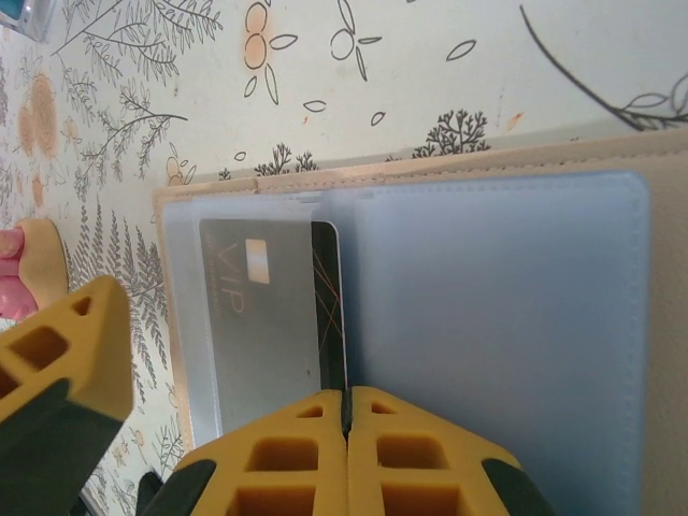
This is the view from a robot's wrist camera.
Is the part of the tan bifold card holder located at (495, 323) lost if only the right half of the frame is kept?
No
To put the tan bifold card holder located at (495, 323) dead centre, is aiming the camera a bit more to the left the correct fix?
No
